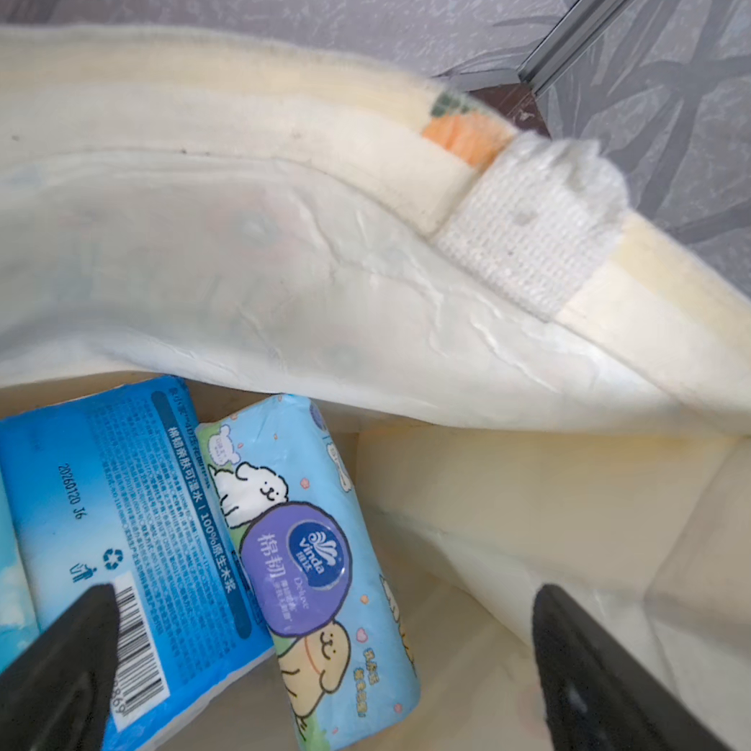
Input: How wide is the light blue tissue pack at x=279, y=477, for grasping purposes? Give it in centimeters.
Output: 5.3
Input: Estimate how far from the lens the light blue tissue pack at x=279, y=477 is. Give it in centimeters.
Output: 21.8
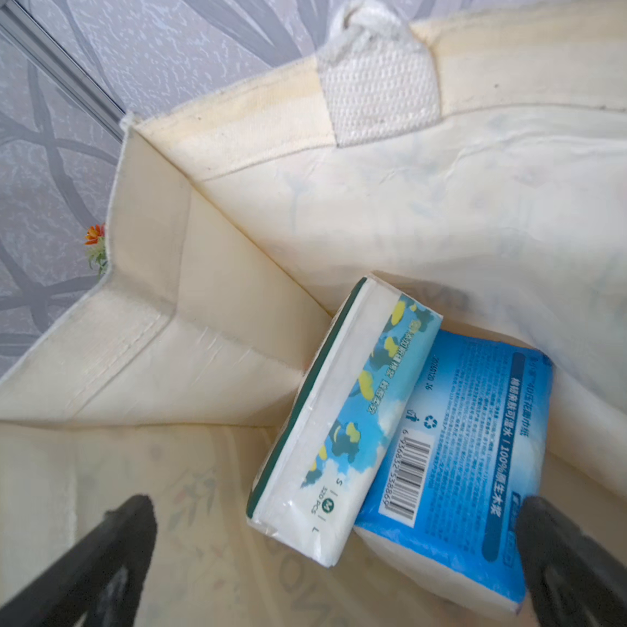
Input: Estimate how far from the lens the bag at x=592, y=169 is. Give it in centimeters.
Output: 11.3
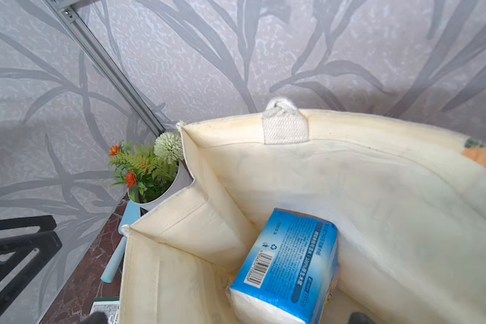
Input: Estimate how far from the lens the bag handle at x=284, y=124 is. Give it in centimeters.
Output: 20.4
